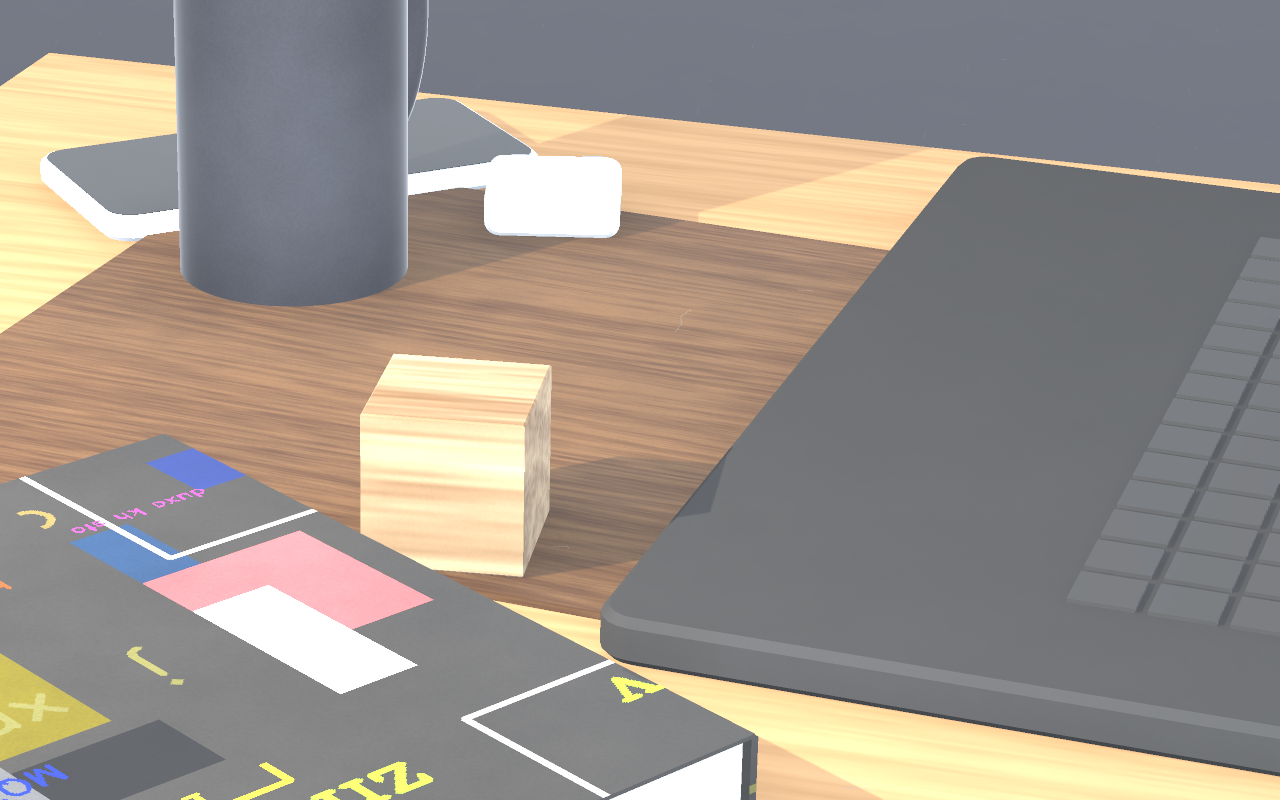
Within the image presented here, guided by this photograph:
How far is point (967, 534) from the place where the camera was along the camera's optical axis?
88.1 centimetres

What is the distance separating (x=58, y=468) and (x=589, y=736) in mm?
184

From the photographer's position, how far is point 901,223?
112.0 centimetres

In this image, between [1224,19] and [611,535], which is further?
[1224,19]

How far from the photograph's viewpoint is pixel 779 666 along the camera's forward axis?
82.4 cm

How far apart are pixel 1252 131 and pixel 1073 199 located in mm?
2238

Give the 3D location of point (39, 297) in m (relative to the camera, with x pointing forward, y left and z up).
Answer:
(1.045, 0.171, 0.029)

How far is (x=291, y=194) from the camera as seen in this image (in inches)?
40.35

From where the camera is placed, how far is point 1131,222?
42.91 inches

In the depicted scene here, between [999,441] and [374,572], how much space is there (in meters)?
0.19

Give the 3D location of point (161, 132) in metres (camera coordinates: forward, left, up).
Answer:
(1.184, 0.154, 0.086)

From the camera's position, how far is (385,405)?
0.87m

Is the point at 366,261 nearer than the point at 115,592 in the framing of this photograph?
No

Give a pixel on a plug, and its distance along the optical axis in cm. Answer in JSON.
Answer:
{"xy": [553, 196], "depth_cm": 108.9}

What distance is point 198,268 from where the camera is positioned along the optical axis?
3.431 feet

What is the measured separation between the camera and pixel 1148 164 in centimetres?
320.6

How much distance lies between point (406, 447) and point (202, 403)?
12.1 centimetres

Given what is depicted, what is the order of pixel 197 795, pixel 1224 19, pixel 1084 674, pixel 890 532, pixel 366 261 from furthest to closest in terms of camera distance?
pixel 1224 19, pixel 366 261, pixel 890 532, pixel 1084 674, pixel 197 795
